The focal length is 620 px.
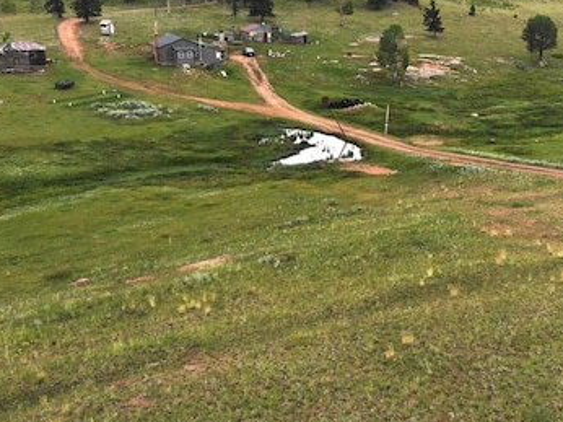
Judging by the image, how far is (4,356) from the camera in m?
29.5

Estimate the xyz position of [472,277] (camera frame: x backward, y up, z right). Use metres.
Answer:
(-30.26, -3.34, 9.59)

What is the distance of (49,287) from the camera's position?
133 feet

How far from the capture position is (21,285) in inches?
1632

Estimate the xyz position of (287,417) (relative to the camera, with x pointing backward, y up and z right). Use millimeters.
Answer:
(-21565, -7166, 238)

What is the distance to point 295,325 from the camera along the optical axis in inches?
1114

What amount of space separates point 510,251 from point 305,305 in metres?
12.0

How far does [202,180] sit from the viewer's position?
68977 millimetres

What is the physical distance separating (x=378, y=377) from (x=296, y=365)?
10.9 feet

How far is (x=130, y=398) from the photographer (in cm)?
2408

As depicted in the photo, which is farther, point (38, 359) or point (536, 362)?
point (38, 359)

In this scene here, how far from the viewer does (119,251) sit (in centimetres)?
4631

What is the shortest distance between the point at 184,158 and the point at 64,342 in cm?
4820

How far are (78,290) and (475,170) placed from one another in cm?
3881

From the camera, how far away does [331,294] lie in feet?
102

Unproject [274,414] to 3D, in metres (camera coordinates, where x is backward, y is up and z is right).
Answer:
(-21.83, -7.13, -0.22)

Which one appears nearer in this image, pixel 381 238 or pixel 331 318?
pixel 331 318

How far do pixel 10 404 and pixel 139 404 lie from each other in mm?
5574

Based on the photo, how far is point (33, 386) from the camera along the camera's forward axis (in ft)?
86.1

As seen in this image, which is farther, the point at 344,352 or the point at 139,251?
the point at 139,251

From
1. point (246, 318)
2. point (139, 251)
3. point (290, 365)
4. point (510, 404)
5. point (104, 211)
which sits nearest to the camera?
point (510, 404)

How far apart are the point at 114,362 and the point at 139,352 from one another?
108 cm

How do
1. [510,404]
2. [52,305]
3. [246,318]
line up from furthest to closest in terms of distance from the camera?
[52,305], [246,318], [510,404]
